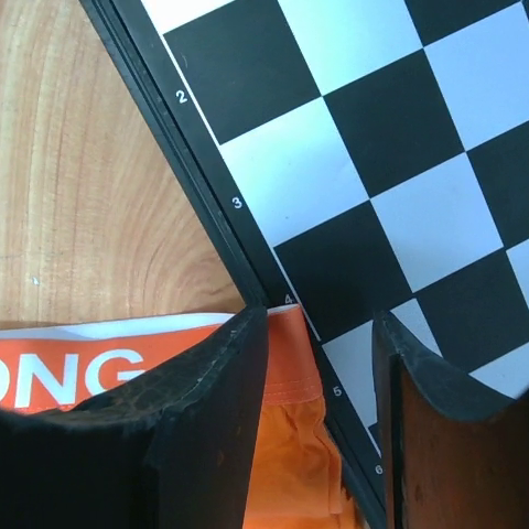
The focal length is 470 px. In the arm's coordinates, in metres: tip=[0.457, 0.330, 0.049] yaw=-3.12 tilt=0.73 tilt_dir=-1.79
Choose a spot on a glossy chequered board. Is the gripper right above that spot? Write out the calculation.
Glossy chequered board: pixel (518, 165)
Spot straight below the gripper: (313, 311)
Error right in the picture ≈ 0.070 m
Error up in the picture ≈ 0.047 m
Picture right, in the arm's axes = (cos(yaw), sin(yaw)) = (cos(-3.12), sin(-3.12)) = (-1.000, -0.022)
Picture up, in the arm's axes = (-sin(yaw), cos(yaw)) = (0.022, -1.000)
Move = error right × picture right + error up × picture up = 0.070 × (-1.000, -0.022) + 0.047 × (0.022, -1.000) = (-0.069, -0.049) m
Goal = tip + move = (0.457, 0.330) + (-0.069, -0.049) = (0.388, 0.281) m
Distance to move = √((-0.069)² + (-0.049)²) = 0.085 m
Lined up (within 0.02 m)? 0.085 ≥ 0.02, so no
